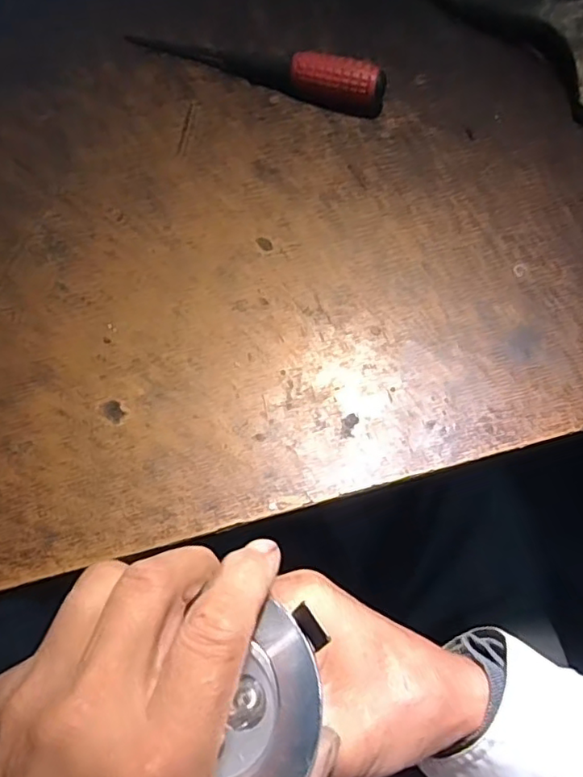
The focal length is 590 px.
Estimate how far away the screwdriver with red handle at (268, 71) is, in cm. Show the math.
Edge pixels: (130, 42), (386, 91)
True span ≈ 16.1 cm
Span in the image = √((386 - 130)² + (91 - 42)²) = 261 px
Distance = focal length · true span / span in the image = 590 · 16.1 / 261 = 36.4 cm
